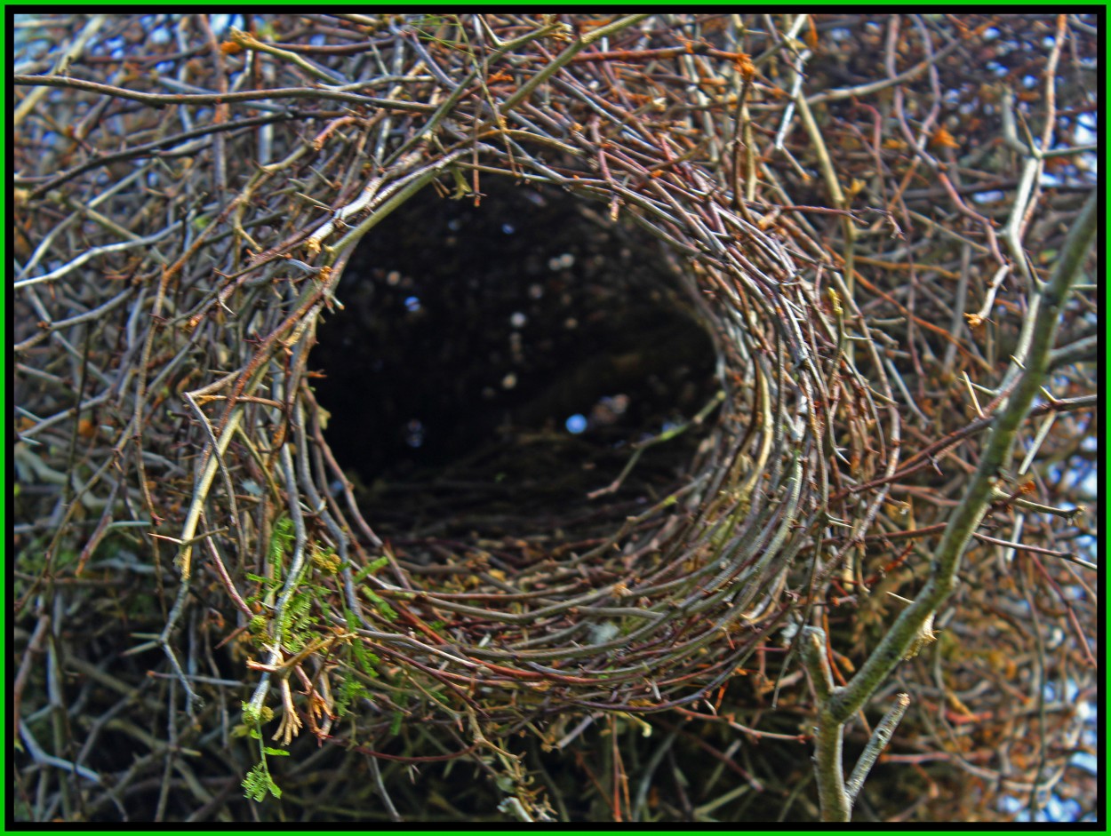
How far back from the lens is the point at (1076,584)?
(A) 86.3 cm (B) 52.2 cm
B
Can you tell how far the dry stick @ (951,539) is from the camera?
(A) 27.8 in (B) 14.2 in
B
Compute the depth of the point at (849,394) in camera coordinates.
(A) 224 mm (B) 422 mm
B
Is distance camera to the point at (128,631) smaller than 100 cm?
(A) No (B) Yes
B
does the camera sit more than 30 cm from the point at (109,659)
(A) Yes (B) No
A
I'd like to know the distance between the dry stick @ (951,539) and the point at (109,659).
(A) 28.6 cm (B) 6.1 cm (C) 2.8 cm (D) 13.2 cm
A
